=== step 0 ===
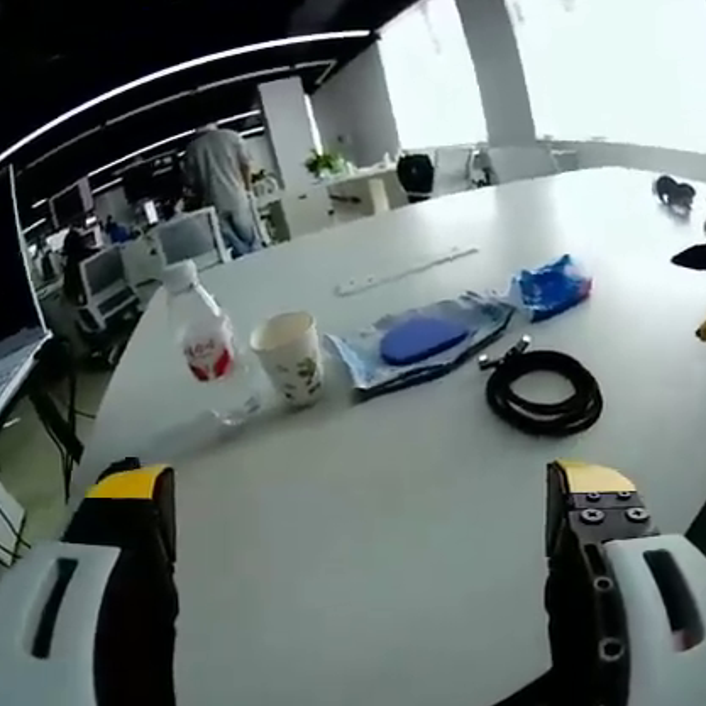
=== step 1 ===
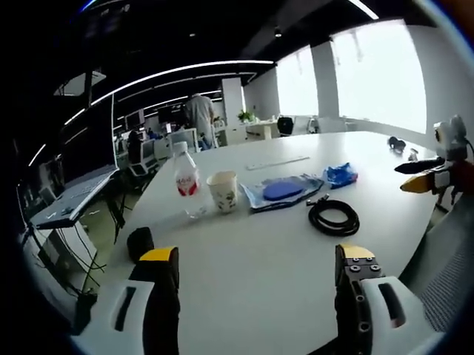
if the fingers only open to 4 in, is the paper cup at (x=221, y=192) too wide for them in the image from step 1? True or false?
False.
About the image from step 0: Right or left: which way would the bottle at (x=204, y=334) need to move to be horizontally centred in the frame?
Right.
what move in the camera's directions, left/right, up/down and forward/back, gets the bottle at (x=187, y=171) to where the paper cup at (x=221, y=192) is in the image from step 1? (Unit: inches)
Right: 2.8 in; down: 1.7 in; forward: 0.8 in.
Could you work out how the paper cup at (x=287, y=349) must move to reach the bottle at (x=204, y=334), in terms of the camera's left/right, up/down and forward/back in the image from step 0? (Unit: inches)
Left: 3.1 in; up: 0.6 in; back: 0.6 in.
